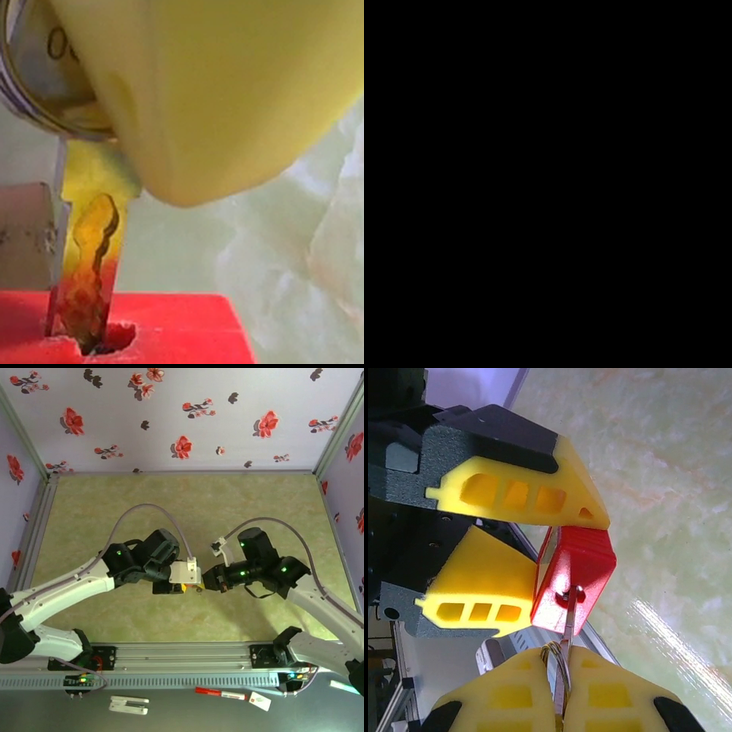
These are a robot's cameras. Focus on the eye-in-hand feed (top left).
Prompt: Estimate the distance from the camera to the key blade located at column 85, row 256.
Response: 7.2 cm

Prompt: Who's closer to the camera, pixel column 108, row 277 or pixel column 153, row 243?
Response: pixel column 108, row 277

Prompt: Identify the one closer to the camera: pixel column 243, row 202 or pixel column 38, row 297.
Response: pixel column 38, row 297

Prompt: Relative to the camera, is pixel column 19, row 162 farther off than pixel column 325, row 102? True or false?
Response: true

